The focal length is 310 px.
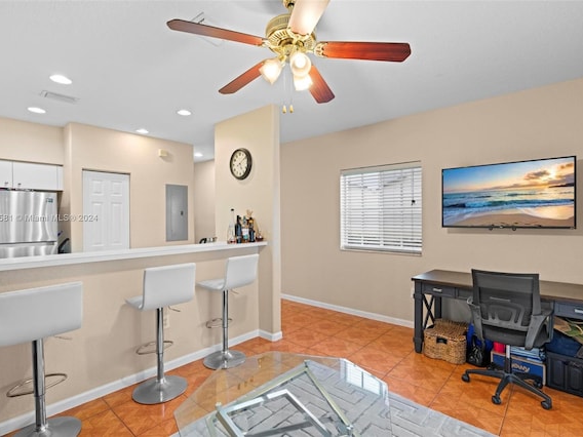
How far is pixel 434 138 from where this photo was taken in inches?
145

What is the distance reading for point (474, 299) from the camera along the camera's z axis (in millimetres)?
2576

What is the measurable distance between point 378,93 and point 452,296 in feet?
7.10

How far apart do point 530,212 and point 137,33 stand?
12.2 ft

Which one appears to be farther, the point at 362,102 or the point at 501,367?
the point at 362,102

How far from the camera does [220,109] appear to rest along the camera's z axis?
12.1 ft

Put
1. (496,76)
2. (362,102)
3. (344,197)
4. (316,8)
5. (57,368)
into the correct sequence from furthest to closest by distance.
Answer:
(344,197) → (362,102) → (496,76) → (57,368) → (316,8)

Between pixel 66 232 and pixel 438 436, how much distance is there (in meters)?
4.95

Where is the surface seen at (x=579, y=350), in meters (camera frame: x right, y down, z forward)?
(2.34, 1.07, 2.49)

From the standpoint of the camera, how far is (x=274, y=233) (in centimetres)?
364

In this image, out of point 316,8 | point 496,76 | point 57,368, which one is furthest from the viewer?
point 496,76

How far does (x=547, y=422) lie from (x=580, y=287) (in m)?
1.26

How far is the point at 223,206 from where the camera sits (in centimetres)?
419

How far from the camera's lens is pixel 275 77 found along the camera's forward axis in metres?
1.89

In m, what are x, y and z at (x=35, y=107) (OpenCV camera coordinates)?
(-2.99, -1.30, 3.65)

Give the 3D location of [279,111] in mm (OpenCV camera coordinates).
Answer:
(-136, -1264, 3652)

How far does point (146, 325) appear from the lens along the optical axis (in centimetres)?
282

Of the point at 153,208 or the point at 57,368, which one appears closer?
the point at 57,368

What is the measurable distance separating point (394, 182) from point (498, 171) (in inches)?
47.8

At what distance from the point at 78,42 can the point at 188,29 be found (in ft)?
4.26

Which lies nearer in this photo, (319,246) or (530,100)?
(530,100)

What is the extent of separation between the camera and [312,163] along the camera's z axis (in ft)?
16.4

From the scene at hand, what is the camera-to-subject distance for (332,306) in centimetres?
474
